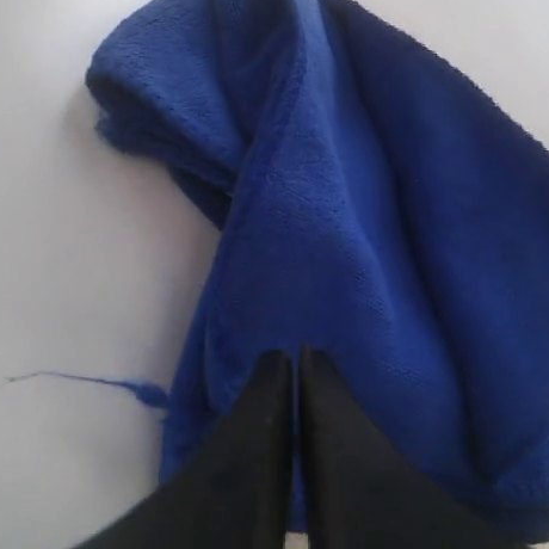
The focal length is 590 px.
remaining stroke from the jaw tips to the blue towel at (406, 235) (meters) = 0.10
the blue towel lateral offset relative to the gripper (meters) = right 0.04
